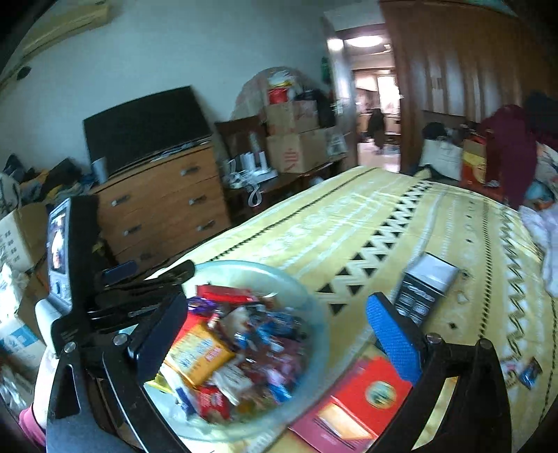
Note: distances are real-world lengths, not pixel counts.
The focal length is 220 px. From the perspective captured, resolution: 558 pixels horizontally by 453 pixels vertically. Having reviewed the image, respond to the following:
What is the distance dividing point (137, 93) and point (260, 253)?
141.9 cm

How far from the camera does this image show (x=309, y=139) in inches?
63.04

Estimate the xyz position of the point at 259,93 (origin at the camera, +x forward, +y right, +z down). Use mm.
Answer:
(1600, -169, -1227)

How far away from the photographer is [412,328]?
0.243 feet

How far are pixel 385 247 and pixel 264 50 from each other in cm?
207.2

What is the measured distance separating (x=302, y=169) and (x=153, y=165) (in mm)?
1088

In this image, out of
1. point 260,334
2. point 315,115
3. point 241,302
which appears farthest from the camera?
point 315,115

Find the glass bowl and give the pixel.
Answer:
(307, 296)

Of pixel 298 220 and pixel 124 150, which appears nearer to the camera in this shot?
pixel 298 220

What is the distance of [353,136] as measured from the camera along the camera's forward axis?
231.1 centimetres

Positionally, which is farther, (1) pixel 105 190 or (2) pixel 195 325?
(1) pixel 105 190

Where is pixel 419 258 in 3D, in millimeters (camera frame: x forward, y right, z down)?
(290, 228, 43)

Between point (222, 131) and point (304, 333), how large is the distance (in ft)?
5.167

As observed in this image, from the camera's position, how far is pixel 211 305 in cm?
34.0

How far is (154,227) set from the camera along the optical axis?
1049mm

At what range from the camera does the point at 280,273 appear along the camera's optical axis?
390mm

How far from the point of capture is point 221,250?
2.168 feet

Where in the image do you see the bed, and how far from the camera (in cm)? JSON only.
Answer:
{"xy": [349, 227], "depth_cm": 69.8}

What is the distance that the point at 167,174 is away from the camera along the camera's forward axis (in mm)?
1020
